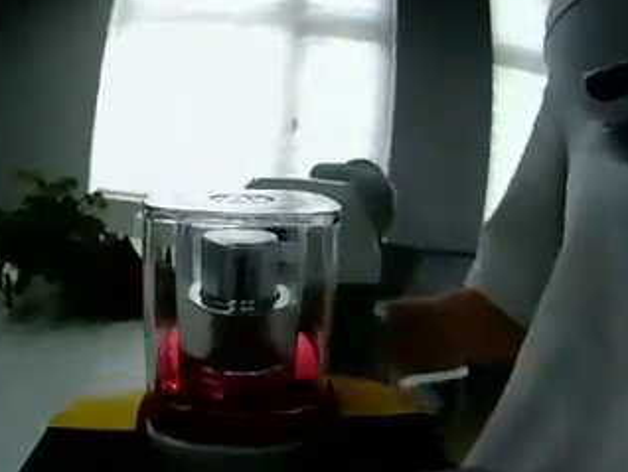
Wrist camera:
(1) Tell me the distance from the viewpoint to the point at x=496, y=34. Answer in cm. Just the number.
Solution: 229.1
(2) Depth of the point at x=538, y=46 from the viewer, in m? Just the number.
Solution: 2.318
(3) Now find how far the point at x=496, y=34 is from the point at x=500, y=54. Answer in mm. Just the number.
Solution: 132
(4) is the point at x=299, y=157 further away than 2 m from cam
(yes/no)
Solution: yes
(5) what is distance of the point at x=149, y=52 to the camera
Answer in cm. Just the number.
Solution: 222.4
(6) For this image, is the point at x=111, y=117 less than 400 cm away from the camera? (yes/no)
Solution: yes
